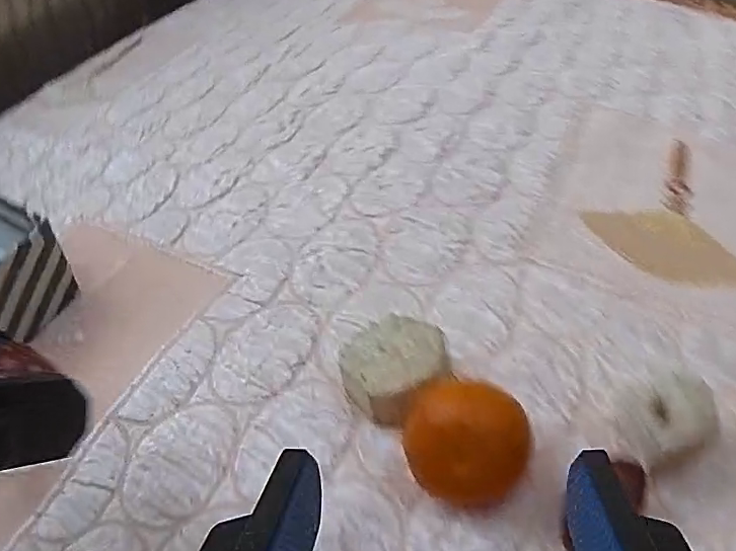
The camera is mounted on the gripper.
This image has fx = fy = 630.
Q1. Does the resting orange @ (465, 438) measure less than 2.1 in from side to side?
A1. yep

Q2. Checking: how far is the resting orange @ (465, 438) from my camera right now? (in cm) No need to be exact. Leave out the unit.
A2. 14

